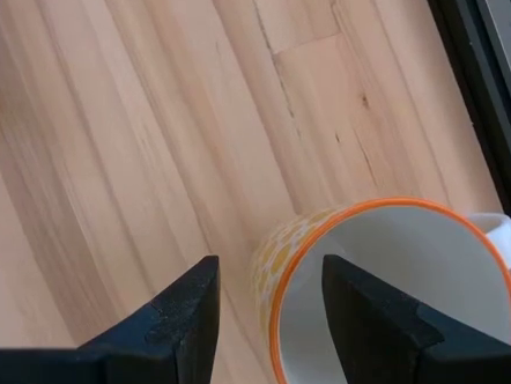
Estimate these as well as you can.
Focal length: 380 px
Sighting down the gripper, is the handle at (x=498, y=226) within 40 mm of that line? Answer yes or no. No
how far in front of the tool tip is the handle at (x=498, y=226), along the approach 3.1 cm
